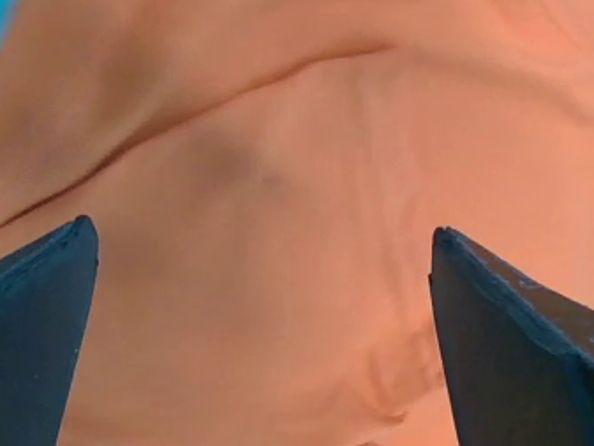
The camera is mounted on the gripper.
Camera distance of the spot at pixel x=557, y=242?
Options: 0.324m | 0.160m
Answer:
0.324m
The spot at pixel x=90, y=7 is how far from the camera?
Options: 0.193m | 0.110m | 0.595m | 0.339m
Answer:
0.193m
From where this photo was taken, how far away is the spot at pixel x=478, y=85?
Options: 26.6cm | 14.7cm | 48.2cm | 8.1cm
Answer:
26.6cm
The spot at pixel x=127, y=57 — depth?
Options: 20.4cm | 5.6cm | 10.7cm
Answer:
20.4cm
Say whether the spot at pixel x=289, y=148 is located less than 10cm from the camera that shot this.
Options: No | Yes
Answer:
No
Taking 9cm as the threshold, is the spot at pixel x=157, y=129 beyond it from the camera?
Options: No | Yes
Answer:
Yes
